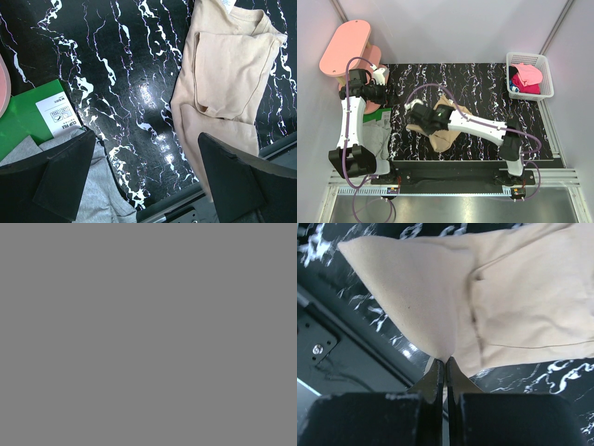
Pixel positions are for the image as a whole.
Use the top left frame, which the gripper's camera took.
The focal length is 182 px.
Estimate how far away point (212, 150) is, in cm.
12.4
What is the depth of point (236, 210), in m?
0.09
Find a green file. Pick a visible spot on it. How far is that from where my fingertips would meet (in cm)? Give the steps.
Where the fingertips would meet: at (146, 136), depth ≈ 14.9 cm
Green file: at (23, 120), depth ≈ 31.3 cm
Ahead = object depth - fingertip depth = 31.3 - 14.9 = 16.4 cm
Right of the fingertips ≈ -21.8 cm
Down from the fingertips ≈ -0.6 cm
Straight-line distance = √(ahead² + right² + down²) = √(16.4² + (-21.8)² + (-0.6)²) = 27.3 cm
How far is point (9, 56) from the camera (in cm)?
30.0
